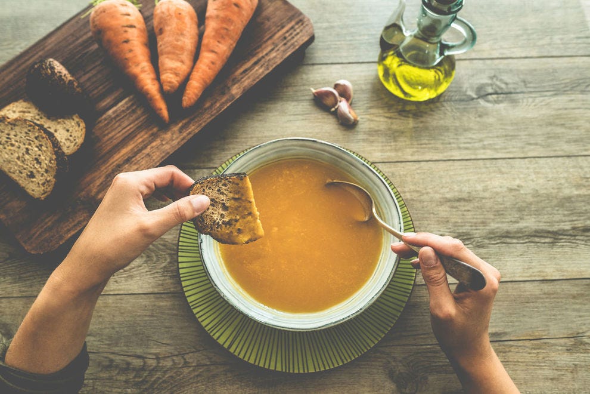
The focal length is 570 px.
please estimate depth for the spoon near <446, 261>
about 52.9 centimetres
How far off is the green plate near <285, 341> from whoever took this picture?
about 61.0 centimetres
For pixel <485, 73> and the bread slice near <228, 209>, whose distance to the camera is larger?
pixel <485, 73>
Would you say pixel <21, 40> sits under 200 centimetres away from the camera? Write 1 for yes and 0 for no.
1
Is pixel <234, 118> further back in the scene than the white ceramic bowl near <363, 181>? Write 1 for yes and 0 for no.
1
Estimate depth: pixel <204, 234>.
about 56.5 centimetres
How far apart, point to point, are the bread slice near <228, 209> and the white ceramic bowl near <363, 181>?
about 14.4 centimetres
